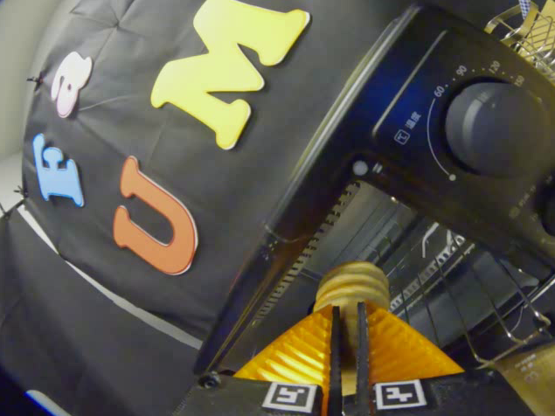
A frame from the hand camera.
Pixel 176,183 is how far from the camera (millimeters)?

638 mm, roughly.

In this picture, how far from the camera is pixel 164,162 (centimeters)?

Looks like 63.6 cm.

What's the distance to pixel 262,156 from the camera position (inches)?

I'd say 21.5 in.

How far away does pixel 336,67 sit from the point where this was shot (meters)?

It's about 0.437 m away.

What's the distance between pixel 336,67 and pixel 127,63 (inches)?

It comes to 23.1 in.

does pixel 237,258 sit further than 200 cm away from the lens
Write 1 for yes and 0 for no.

0

